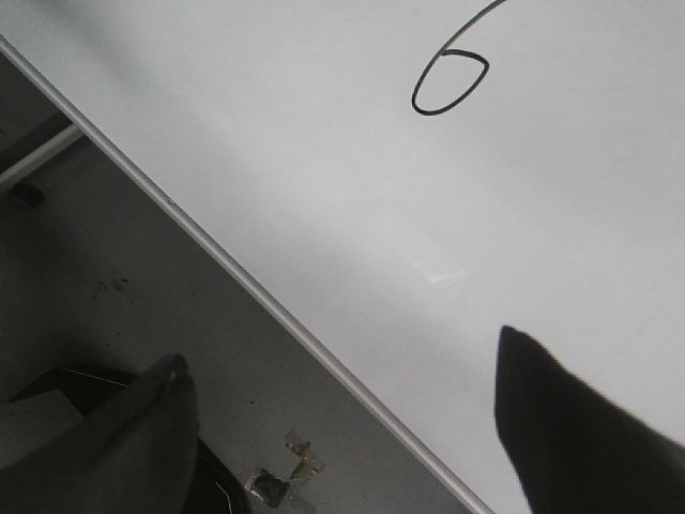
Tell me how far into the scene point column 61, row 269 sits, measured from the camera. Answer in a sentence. Measured from the camera, point column 61, row 269 is 1205 mm away.
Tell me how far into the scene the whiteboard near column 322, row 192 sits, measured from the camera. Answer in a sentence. Measured from the camera, the whiteboard near column 322, row 192 is 406 mm away.
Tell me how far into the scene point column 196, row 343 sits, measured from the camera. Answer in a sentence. Measured from the camera, point column 196, row 343 is 1158 mm away.
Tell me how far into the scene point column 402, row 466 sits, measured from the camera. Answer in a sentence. Measured from the camera, point column 402, row 466 is 1075 mm away.
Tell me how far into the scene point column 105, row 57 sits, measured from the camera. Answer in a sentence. Measured from the camera, point column 105, row 57 is 486 mm away.
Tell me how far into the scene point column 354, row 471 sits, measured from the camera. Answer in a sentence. Measured from the camera, point column 354, row 471 is 1072 mm away.
